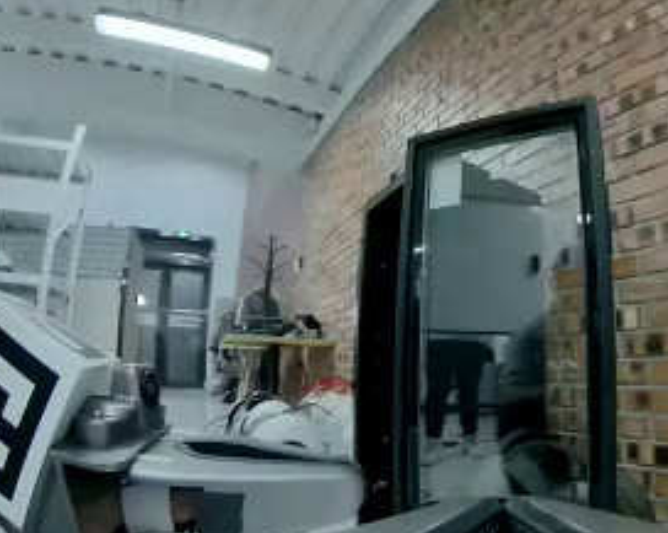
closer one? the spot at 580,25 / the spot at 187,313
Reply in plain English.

Going with the spot at 580,25.

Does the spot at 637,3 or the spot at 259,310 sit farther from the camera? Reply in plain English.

The spot at 259,310 is further.

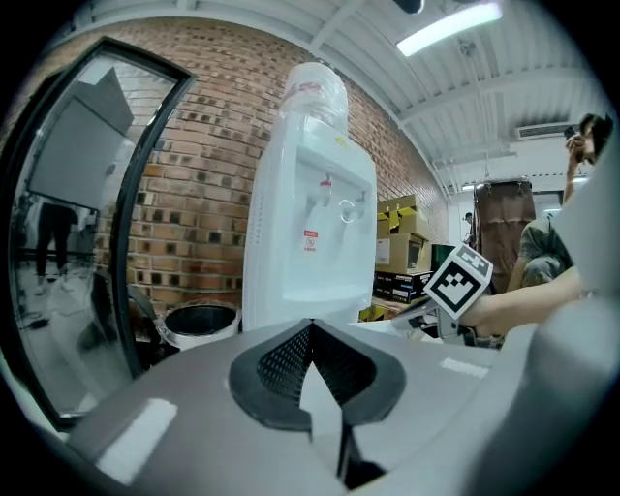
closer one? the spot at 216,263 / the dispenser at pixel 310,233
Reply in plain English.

Going with the dispenser at pixel 310,233.

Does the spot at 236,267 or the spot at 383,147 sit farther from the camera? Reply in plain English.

The spot at 383,147 is further.

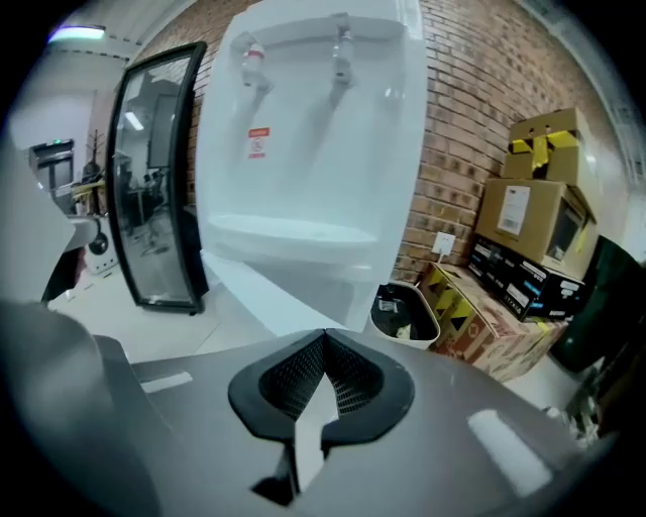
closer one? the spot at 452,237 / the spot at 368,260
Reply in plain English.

Going with the spot at 368,260.

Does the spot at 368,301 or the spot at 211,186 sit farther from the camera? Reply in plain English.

The spot at 368,301 is further.

